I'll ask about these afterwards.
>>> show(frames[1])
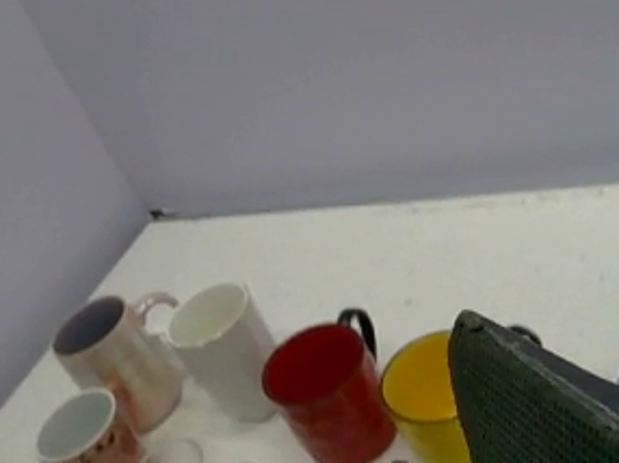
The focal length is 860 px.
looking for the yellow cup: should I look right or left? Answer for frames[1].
right
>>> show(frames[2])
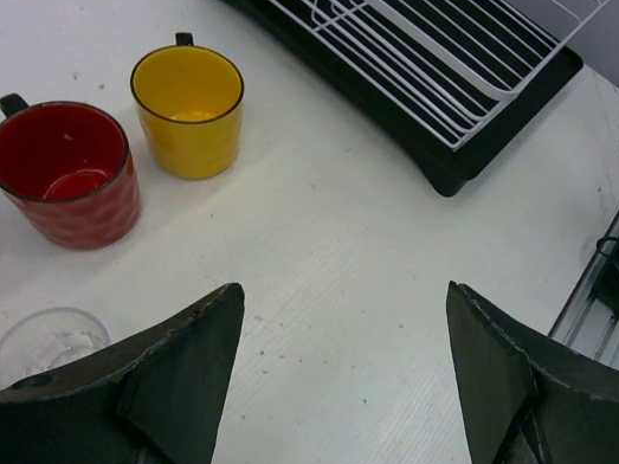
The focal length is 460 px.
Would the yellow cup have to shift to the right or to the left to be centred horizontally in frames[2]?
right
